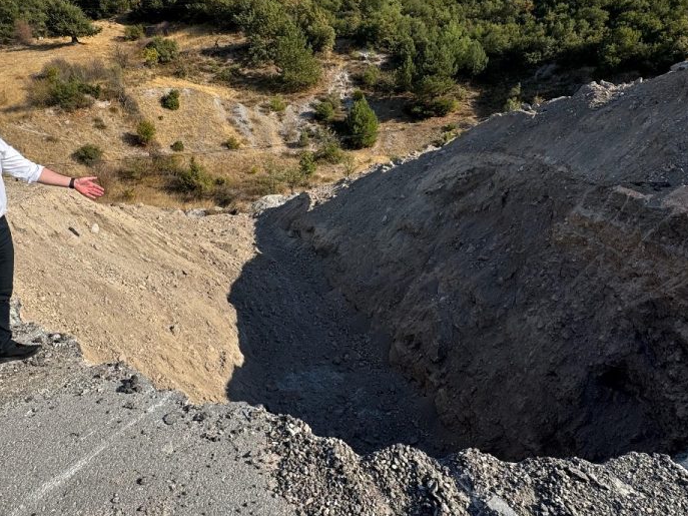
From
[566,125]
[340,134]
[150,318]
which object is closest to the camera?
[150,318]

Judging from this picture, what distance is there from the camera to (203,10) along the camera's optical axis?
32.0 metres

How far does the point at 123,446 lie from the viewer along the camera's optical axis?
3.21m

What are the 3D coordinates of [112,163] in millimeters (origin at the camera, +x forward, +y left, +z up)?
(20356, 9899, 4060)

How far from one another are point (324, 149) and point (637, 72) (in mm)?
16104

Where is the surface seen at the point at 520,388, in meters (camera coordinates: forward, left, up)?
(7.02, -2.28, -1.65)

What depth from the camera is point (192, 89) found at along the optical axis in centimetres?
2533

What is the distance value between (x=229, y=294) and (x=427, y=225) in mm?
4069

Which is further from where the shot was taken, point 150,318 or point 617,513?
point 150,318

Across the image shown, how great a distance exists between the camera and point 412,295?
30.1ft

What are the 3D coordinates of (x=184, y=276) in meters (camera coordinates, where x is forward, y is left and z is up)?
(9.03, 2.92, -0.29)

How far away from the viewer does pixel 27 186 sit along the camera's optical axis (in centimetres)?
944

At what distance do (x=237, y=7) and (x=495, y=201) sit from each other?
28.8 meters

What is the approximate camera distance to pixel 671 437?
19.2 ft

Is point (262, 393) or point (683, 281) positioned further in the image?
point (262, 393)

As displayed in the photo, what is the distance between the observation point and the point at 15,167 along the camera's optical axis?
355 cm

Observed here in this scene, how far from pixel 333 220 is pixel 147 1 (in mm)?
31672

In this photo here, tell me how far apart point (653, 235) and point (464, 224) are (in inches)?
141

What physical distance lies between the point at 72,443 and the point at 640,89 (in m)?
9.41

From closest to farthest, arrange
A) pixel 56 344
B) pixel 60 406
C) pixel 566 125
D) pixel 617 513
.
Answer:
pixel 617 513 → pixel 60 406 → pixel 56 344 → pixel 566 125

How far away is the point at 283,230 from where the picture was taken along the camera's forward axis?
13808mm

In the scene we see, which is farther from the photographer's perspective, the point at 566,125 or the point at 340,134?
the point at 340,134

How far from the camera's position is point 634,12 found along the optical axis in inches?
1092
